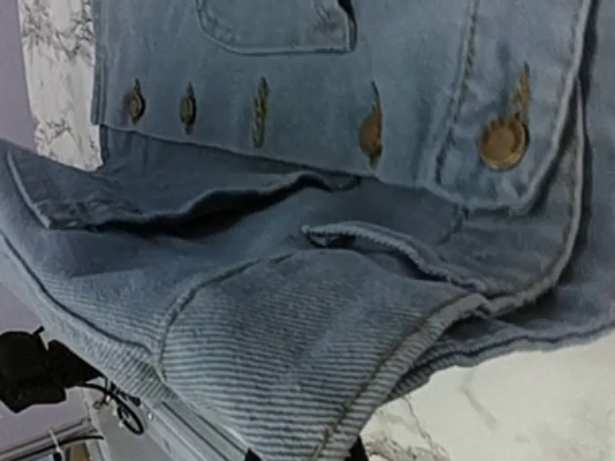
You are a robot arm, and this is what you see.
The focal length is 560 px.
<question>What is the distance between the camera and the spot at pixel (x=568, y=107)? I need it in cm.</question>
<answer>15.0 centimeters.</answer>
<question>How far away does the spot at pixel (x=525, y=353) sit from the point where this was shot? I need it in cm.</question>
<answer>19.9 centimeters.</answer>
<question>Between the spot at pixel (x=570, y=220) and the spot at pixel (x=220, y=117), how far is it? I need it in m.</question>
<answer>0.195 meters.</answer>
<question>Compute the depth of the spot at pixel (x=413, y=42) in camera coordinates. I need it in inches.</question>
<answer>7.5 inches.</answer>
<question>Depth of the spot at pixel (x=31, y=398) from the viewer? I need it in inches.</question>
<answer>22.3 inches.</answer>
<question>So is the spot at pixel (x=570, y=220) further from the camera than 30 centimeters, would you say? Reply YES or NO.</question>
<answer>NO.</answer>
